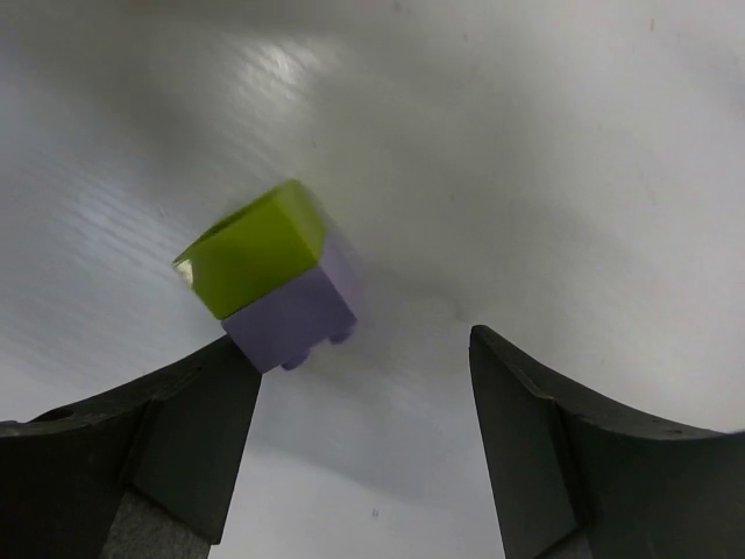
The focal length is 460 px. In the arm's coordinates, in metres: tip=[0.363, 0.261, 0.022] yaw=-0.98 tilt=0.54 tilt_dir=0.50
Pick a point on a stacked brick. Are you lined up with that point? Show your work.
Stacked brick: pixel (275, 273)
Where the gripper would land: (364, 325)
Offset right in the picture ≈ -0.023 m
Offset up in the picture ≈ 0.031 m
Picture right, in the arm's axes = (cos(yaw), sin(yaw)) = (cos(-0.98), sin(-0.98)) = (0.557, -0.830)
Picture up, in the arm's axes = (-sin(yaw), cos(yaw)) = (0.830, 0.557)
Move = offset right × picture right + offset up × picture up = -0.023 × (0.557, -0.830) + 0.031 × (0.830, 0.557) = (0.013, 0.036) m
Target = tip + move = (0.363, 0.261) + (0.013, 0.036) = (0.376, 0.297) m
Distance to move = √(0.013² + 0.036²) = 0.038 m
Lined up (within 0.02 m)? 0.038 ≥ 0.02, so no
